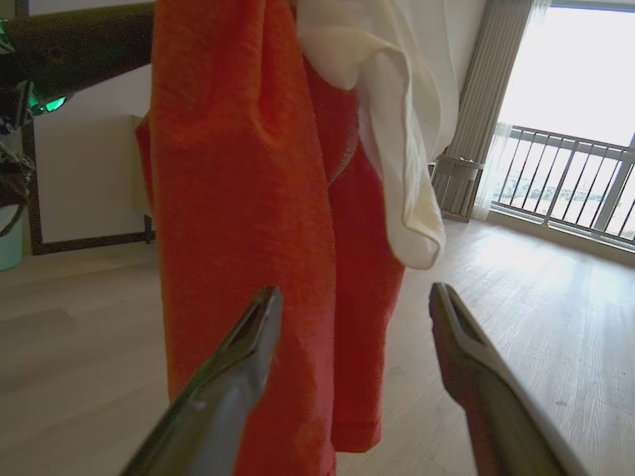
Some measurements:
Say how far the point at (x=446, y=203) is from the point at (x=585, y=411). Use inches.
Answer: about 94.2in
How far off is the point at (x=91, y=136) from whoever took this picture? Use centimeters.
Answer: about 136.3cm
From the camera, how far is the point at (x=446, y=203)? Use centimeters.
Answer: about 317.5cm
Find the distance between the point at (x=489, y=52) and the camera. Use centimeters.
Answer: about 309.2cm
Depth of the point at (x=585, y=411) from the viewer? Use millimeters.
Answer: about 951mm
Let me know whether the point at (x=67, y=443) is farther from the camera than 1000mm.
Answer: no
